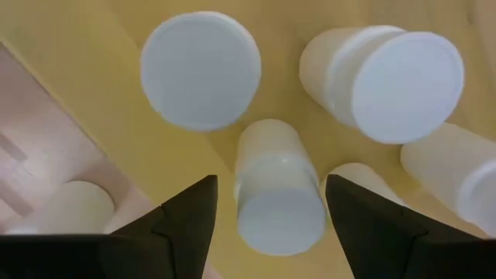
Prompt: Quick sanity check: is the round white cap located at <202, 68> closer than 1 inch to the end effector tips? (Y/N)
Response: N.

